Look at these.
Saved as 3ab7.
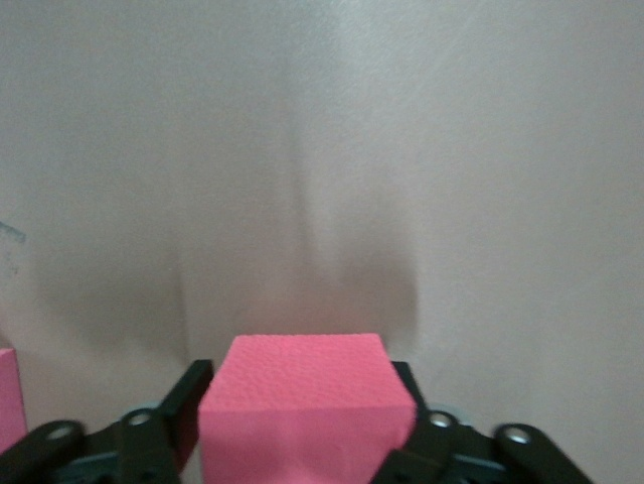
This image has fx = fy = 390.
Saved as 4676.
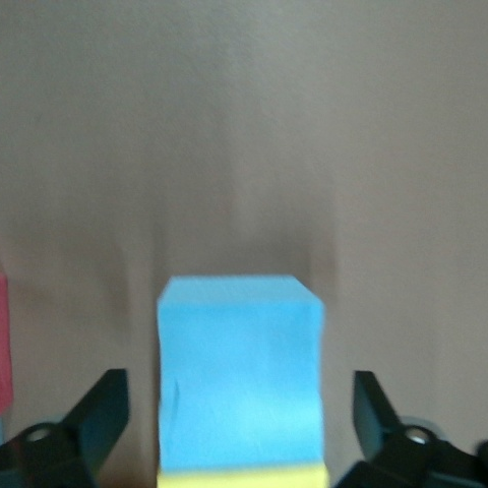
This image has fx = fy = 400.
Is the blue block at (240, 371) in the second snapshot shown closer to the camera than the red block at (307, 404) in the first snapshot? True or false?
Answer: false
